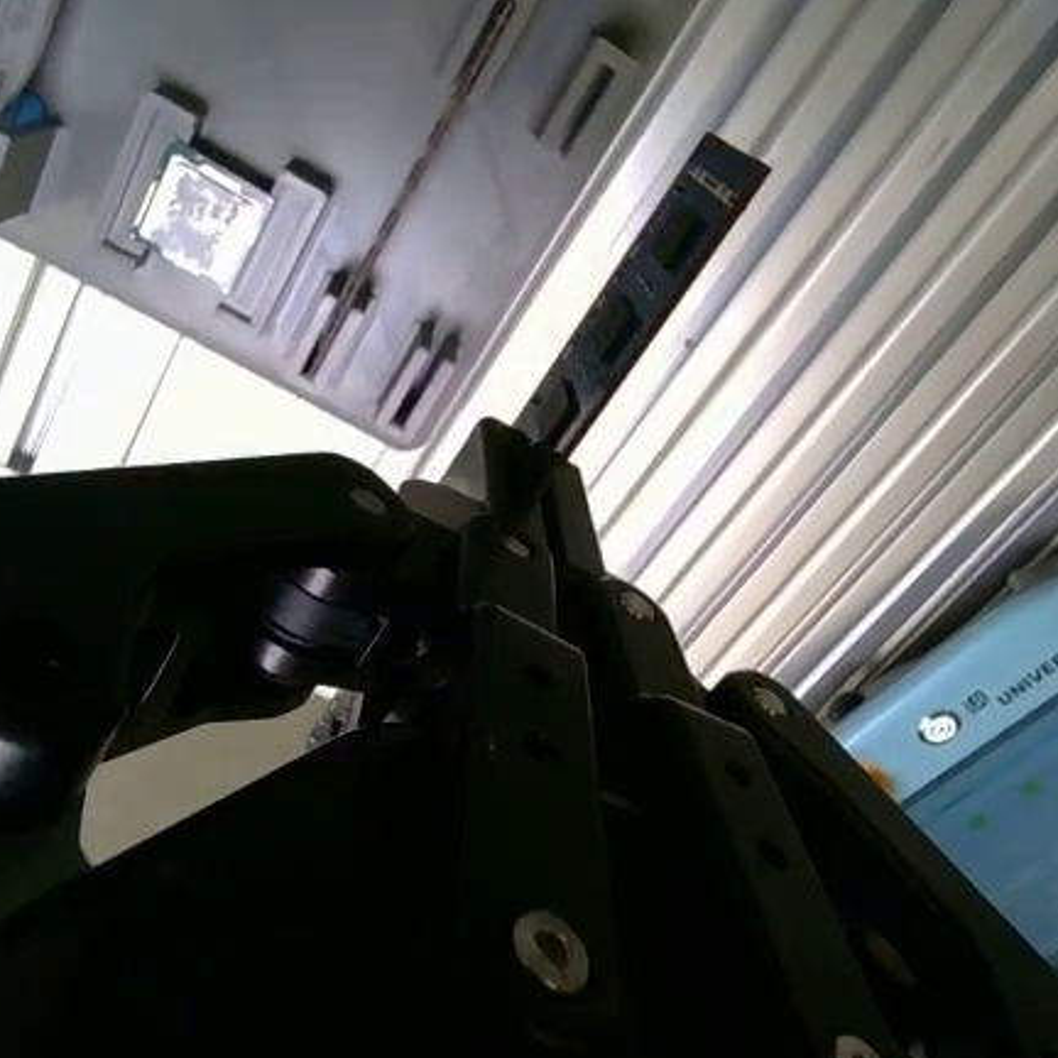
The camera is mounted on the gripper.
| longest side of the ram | 5.1 cm. |
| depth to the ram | 14.0 cm. |
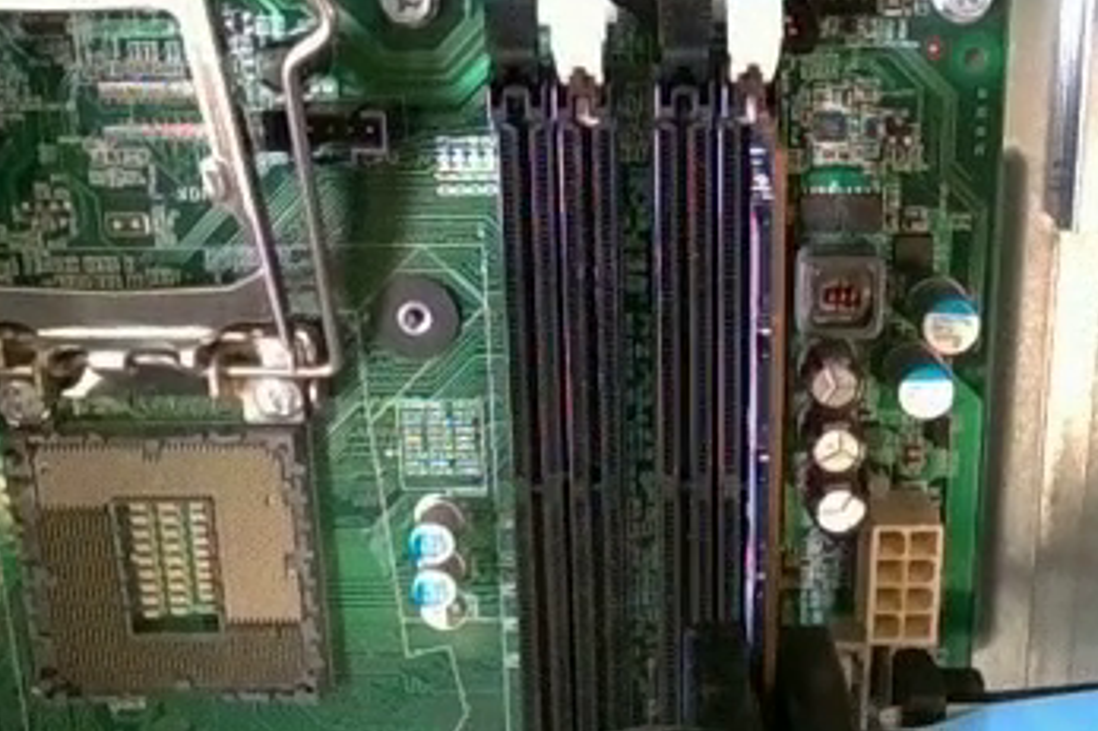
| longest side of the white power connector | 2.2 cm. |
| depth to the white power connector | 17.4 cm. |
